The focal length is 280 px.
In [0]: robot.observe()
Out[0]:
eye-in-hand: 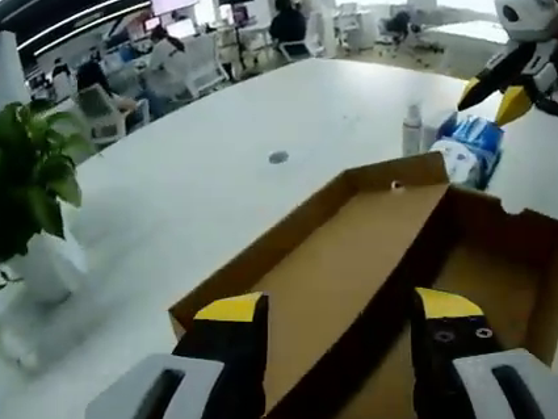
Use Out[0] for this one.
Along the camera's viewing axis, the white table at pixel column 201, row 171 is 55 centimetres out.
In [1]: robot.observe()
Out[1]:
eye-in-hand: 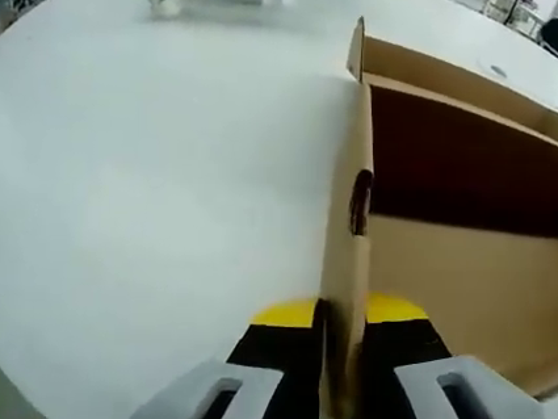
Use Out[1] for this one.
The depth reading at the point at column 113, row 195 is 19 centimetres.
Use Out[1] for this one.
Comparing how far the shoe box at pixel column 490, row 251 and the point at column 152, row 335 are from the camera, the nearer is the point at column 152, row 335.
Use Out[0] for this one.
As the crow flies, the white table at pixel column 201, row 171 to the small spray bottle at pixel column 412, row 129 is 40 centimetres.
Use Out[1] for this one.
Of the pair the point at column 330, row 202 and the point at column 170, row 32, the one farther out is the point at column 170, row 32.
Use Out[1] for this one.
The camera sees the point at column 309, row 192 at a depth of 20 centimetres.
